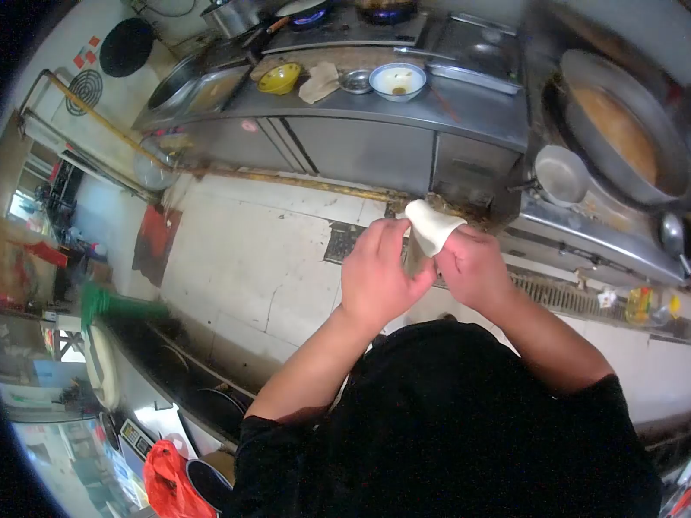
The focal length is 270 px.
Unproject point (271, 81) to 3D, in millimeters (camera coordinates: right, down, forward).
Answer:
(-350, -758, 935)

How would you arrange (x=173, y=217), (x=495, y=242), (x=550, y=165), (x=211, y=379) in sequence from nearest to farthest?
(x=495, y=242) → (x=550, y=165) → (x=211, y=379) → (x=173, y=217)

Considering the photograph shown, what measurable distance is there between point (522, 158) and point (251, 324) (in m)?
1.689

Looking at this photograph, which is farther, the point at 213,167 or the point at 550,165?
the point at 213,167

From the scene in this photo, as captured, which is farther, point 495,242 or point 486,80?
point 486,80

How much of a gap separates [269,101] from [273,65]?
0.215 metres

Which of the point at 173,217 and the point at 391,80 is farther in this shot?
the point at 173,217

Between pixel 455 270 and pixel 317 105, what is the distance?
965 mm

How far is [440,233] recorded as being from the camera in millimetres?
278

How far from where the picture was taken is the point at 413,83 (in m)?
0.773

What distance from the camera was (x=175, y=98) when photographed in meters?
1.313

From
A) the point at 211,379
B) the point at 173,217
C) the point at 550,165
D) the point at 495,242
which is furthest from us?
the point at 173,217

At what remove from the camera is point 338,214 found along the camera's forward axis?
5.244ft

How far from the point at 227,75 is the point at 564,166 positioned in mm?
1644

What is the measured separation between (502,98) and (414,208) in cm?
81.4

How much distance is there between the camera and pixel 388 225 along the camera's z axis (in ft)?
0.979

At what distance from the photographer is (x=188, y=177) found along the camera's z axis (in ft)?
6.479

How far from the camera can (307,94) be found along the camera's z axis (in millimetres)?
885

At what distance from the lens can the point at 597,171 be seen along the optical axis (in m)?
0.623

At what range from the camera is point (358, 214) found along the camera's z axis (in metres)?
1.552

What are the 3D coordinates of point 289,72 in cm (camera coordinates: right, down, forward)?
(-26.9, -78.5, 90.7)

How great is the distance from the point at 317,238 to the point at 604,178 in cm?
152.4

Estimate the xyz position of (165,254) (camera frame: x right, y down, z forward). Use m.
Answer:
(-1.584, -0.032, 1.931)
